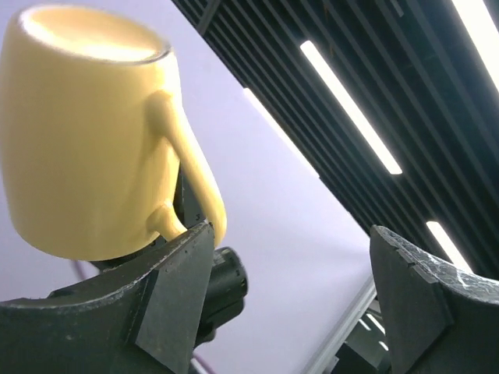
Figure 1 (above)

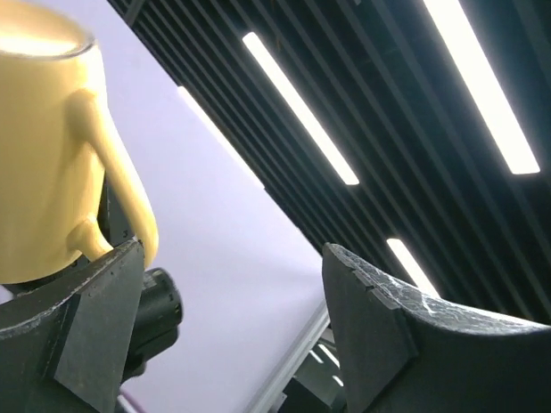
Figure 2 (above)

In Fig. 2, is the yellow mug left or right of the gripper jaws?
left
